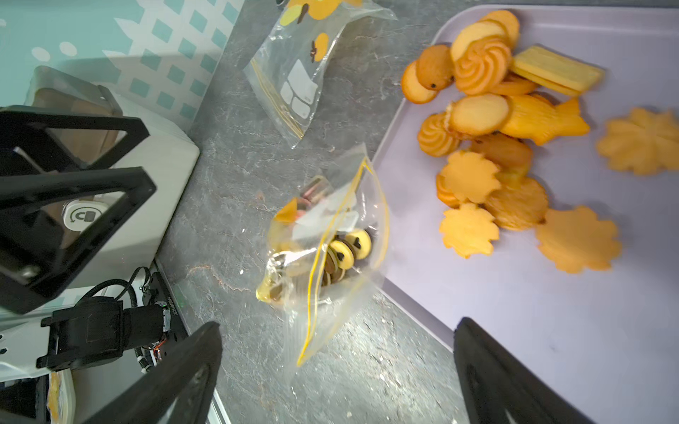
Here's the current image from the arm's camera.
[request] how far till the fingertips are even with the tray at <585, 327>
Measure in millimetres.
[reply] 52 millimetres
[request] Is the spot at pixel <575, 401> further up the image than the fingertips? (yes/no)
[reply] no
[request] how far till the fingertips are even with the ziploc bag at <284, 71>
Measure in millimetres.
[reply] 314 millimetres
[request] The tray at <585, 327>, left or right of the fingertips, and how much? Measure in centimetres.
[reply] 17.5 centimetres right
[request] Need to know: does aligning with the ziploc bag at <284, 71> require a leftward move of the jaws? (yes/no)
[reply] yes
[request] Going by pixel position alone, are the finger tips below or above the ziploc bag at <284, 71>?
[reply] below
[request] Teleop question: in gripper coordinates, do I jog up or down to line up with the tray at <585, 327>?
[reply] down
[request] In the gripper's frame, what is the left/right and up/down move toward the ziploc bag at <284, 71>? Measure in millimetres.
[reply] 73 millimetres left, 95 millimetres up
